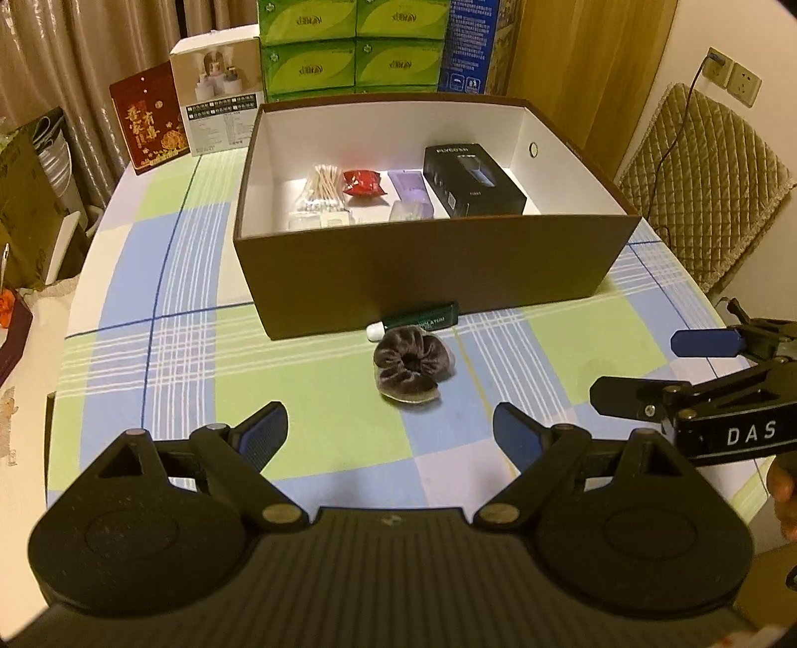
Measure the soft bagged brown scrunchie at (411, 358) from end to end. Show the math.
Real size: about 5.7 cm
Edge pixels: (394, 399), (427, 332)
Size in the image = sqrt((427 - 394)^2 + (399 - 332)^2) = 75 px
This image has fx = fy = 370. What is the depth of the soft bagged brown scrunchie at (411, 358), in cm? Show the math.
Distance = focal length * real size / size in the image = 370 * 5.7 / 75 = 28.1 cm
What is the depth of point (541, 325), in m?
0.34
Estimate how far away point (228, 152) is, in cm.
49.5
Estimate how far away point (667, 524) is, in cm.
4.5
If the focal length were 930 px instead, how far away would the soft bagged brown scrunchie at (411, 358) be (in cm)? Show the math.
Distance = focal length * real size / size in the image = 930 * 5.7 / 75 = 70.7 cm
